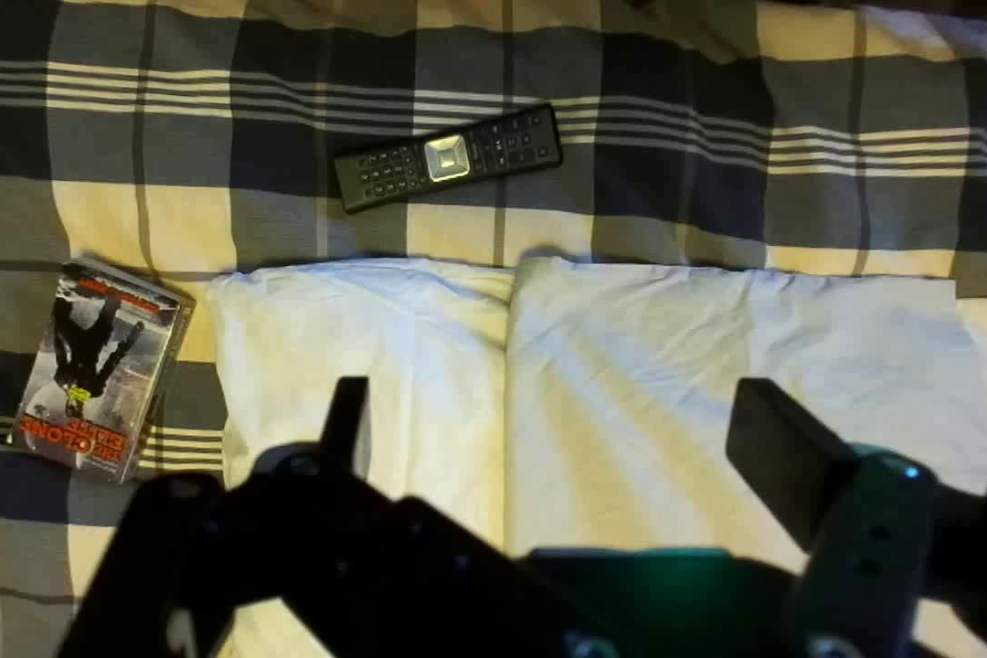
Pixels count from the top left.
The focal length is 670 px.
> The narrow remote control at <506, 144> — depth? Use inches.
21.8 inches.
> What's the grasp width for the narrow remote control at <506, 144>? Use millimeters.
44 millimeters.
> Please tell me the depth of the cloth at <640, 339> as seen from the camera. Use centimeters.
53.2 centimeters.
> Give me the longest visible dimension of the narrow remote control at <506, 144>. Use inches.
7.3 inches.
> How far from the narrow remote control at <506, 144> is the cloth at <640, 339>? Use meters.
0.192 meters.
